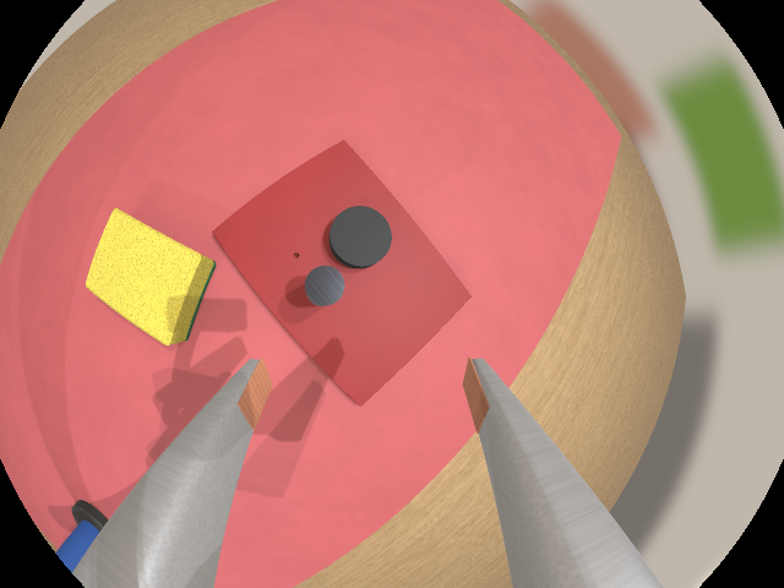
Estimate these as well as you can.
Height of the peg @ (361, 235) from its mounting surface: 1.5 cm
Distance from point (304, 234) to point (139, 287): 14.4 cm
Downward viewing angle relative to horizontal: 72 degrees
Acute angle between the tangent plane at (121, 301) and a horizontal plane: 0 degrees
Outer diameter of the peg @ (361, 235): 5.0 cm
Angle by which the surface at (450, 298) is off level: 0 degrees
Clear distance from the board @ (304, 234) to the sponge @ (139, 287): 1.3 cm
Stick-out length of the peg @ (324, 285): 5.2 cm
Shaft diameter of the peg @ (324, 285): 2.4 cm
